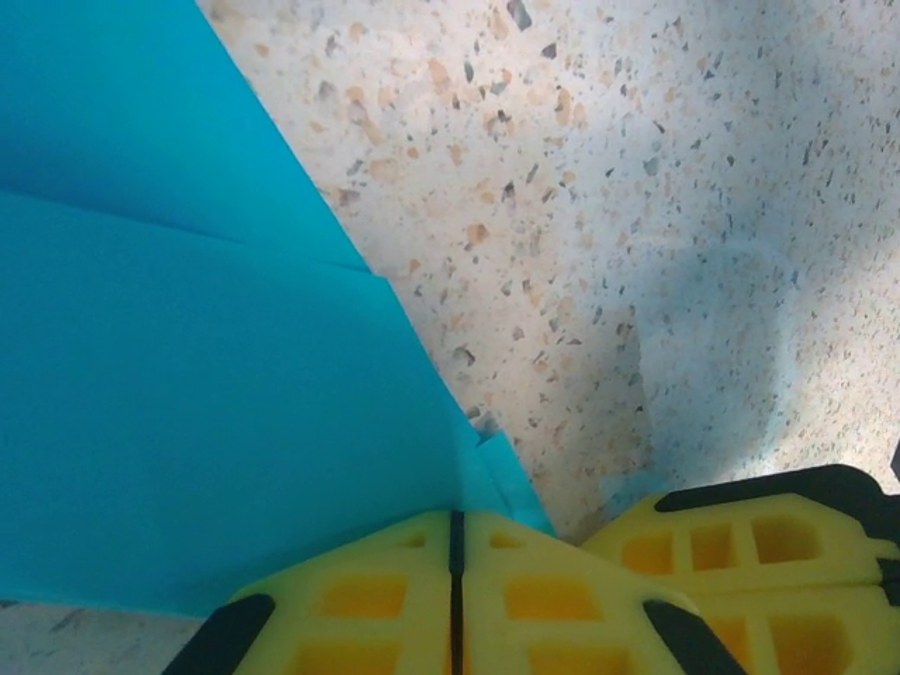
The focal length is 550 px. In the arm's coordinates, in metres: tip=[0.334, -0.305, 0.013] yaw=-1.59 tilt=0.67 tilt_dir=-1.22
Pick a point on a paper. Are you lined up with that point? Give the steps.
Paper: at (222, 408)
Where the gripper would land, going straight down: (452, 533)
Gap right in the picture ≈ -0.035 m
Gap up in the picture ≈ 0.031 m
Picture right, in the arm's axes = (cos(yaw), sin(yaw)) = (cos(-1.59), sin(-1.59)) = (-0.019, -1.000)
Picture up, in the arm's axes = (-sin(yaw), cos(yaw)) = (1.000, -0.019)
Move = gap right * picture right + gap up * picture up = -0.035 * (-0.019, -1.000) + 0.031 * (1.000, -0.019) = (0.032, 0.034) m
Goal = tip + move = (0.334, -0.305) + (0.032, 0.034) = (0.366, -0.271) m
Length of the move = sqrt(0.032^2 + 0.034^2) = 0.047 m
Lined up (within 0.02 m)? 0.047 >= 0.02, so no
